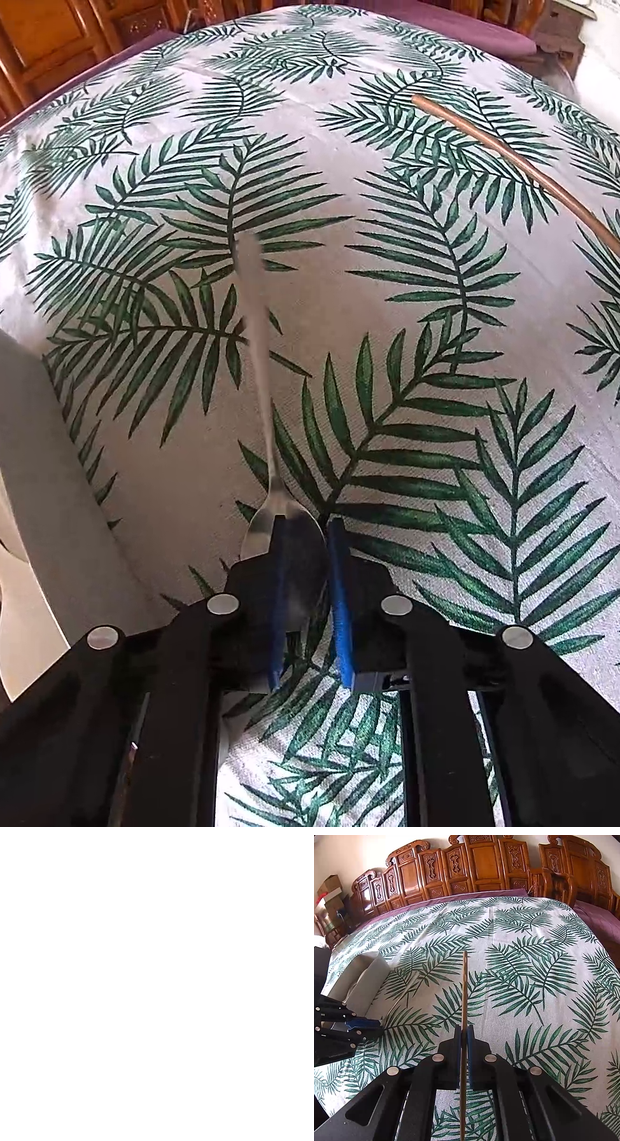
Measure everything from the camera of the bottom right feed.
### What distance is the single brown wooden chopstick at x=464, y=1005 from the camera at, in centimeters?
14.3 cm.

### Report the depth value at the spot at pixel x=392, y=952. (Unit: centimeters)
35.3 cm.

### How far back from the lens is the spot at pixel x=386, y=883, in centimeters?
105.5 cm.

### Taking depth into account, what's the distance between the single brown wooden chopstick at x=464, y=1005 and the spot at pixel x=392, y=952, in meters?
0.313 m.

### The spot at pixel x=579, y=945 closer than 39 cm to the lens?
Yes.

